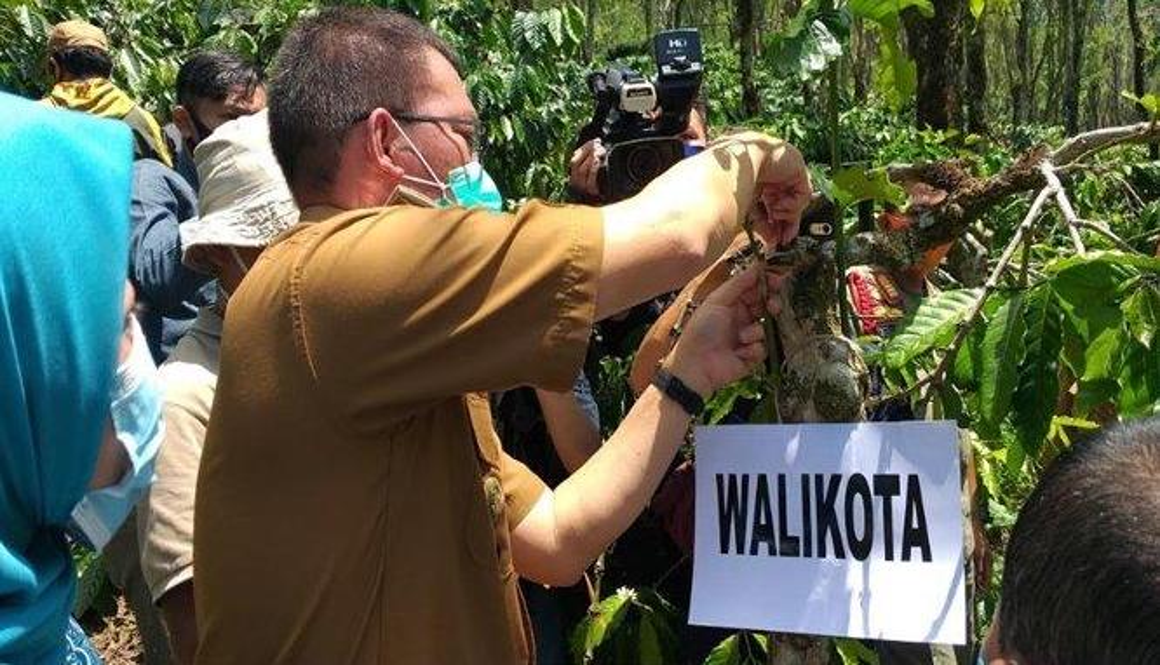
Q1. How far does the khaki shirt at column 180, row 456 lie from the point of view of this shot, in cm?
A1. 240.9 cm

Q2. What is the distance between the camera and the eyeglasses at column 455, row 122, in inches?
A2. 82.1 in

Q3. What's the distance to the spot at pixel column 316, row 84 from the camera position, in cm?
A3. 203.2 cm

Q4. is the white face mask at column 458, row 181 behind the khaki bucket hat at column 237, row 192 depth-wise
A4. nope

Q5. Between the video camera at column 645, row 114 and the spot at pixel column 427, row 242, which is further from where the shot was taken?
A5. the video camera at column 645, row 114

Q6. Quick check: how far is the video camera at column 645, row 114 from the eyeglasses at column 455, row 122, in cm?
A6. 76.9 cm

